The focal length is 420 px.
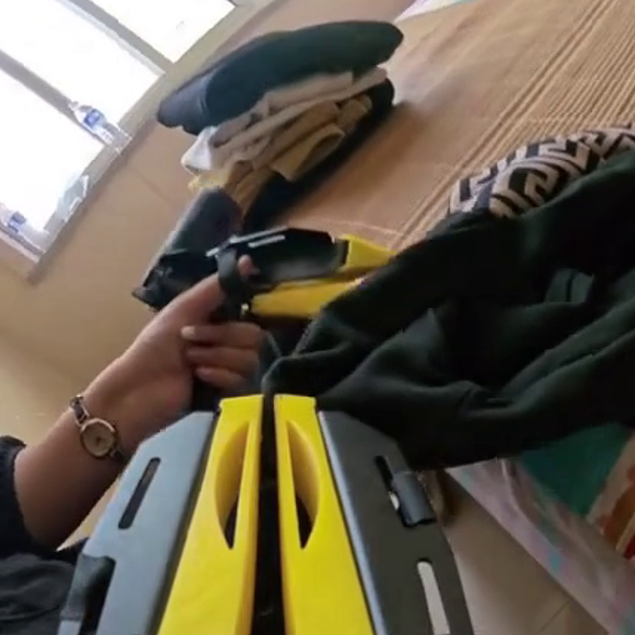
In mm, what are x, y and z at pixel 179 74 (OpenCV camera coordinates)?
(-617, -1216, 1836)

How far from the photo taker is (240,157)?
80.8cm

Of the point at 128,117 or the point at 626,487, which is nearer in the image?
the point at 626,487

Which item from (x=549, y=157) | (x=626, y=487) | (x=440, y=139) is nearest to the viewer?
(x=626, y=487)

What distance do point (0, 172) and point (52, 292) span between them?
2.176 feet

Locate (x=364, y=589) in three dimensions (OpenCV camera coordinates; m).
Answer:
(0.010, 0.047, 0.062)

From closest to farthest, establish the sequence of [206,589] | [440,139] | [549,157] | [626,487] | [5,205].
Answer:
[206,589] < [626,487] < [549,157] < [440,139] < [5,205]

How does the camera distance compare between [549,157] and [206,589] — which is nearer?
[206,589]

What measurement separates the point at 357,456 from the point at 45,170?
86.10 inches

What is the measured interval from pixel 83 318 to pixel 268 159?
1635 mm

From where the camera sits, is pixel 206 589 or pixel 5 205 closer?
pixel 206 589

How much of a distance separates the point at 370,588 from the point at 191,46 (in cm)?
233.2

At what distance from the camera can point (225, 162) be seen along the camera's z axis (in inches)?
32.17

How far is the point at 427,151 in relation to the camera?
612mm

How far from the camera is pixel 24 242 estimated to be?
171.1cm

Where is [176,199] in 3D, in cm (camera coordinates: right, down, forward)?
(-66.4, -59.8, 195.3)

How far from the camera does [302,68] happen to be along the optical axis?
0.759 metres

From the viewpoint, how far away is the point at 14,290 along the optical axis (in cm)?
177.2

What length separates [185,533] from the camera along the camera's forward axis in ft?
0.232

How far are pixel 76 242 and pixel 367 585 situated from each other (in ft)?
7.108

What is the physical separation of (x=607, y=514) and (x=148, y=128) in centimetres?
210.4

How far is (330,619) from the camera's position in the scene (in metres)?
0.056

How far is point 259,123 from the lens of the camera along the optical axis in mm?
777
